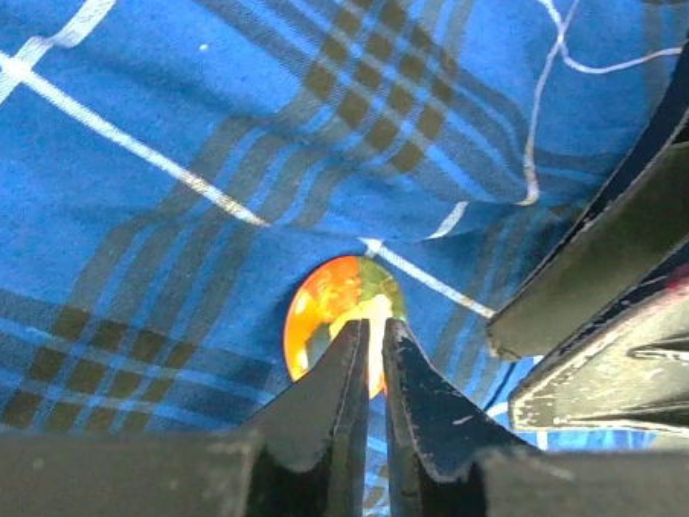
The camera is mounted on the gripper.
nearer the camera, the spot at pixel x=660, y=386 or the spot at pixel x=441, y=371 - the spot at pixel x=660, y=386
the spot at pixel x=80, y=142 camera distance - 12 centimeters
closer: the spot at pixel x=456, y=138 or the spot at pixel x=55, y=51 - the spot at pixel x=55, y=51
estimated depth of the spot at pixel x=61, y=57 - 12 centimeters
